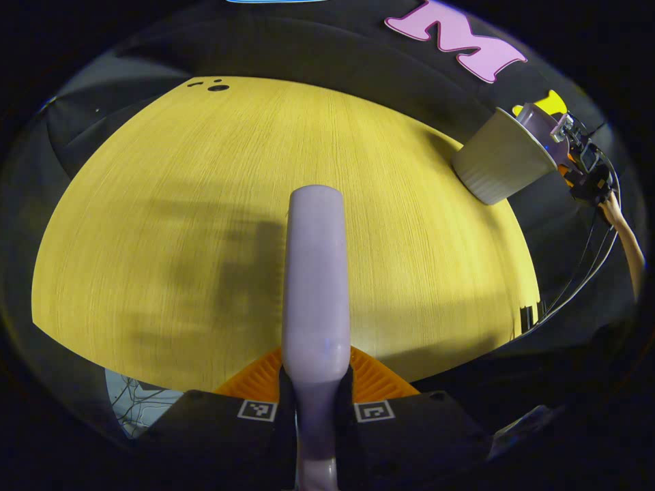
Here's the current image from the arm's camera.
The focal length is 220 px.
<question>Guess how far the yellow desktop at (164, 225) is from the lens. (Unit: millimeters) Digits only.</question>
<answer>185</answer>
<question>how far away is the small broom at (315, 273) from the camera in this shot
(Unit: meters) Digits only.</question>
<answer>0.117</answer>
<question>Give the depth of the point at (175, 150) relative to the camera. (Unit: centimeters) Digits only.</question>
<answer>22.6</answer>
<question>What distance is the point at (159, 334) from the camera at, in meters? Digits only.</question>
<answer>0.140</answer>
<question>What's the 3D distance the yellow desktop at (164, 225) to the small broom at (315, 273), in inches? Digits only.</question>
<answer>7.3</answer>
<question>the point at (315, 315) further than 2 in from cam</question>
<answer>Yes.</answer>
